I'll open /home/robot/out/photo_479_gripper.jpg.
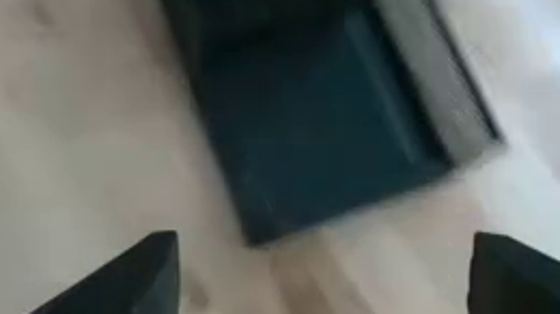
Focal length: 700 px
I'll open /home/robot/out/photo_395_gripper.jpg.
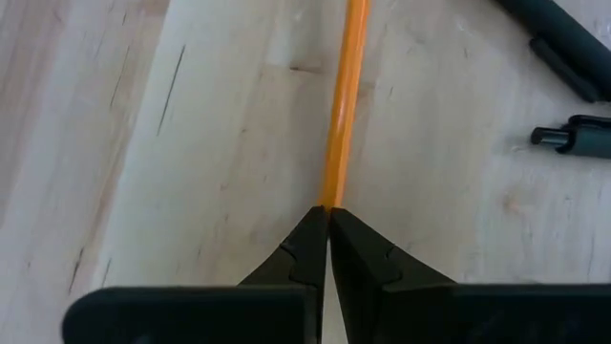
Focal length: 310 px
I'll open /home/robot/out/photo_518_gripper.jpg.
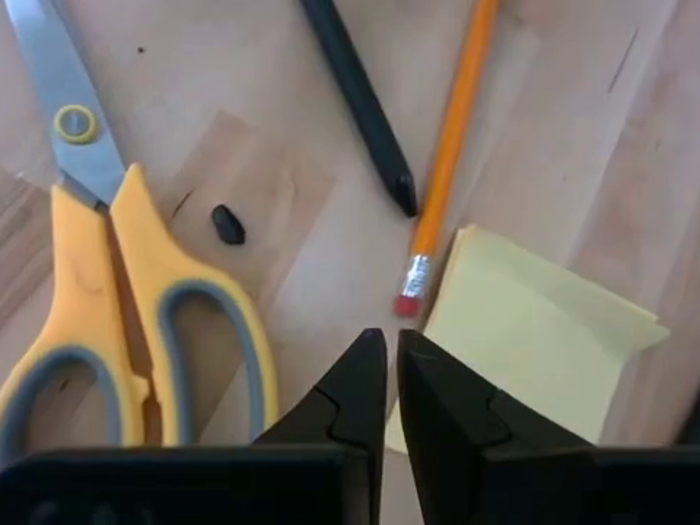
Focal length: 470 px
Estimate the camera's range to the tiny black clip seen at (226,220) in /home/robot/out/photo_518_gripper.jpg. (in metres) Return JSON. {"value_m": 0.145}
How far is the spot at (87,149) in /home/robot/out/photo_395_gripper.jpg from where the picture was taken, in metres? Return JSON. {"value_m": 0.118}
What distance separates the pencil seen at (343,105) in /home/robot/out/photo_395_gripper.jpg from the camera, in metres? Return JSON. {"value_m": 0.106}
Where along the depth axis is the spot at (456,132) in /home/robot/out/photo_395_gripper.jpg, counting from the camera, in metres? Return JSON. {"value_m": 0.108}
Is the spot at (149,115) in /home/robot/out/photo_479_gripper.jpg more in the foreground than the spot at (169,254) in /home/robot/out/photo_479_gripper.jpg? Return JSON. {"value": false}
